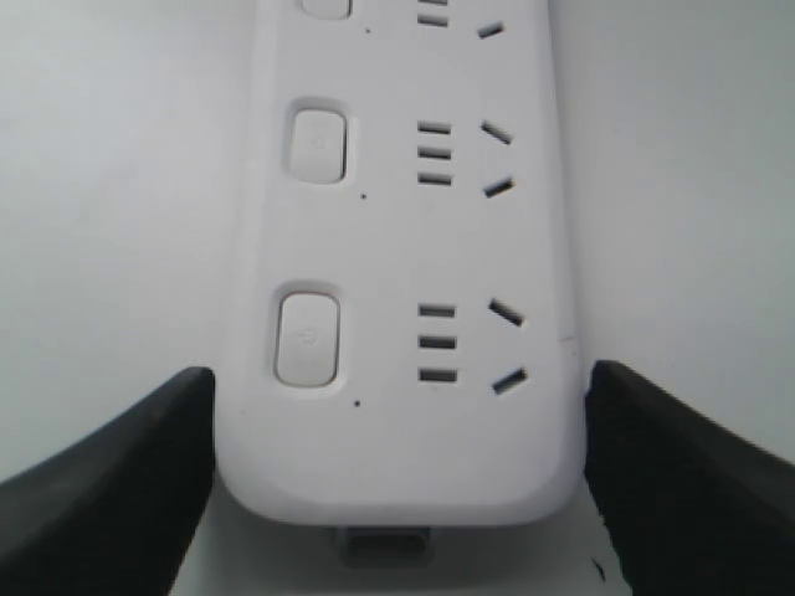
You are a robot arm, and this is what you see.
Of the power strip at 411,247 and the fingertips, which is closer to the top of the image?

The power strip at 411,247

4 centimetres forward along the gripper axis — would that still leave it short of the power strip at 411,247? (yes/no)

No

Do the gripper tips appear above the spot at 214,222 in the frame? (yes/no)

No

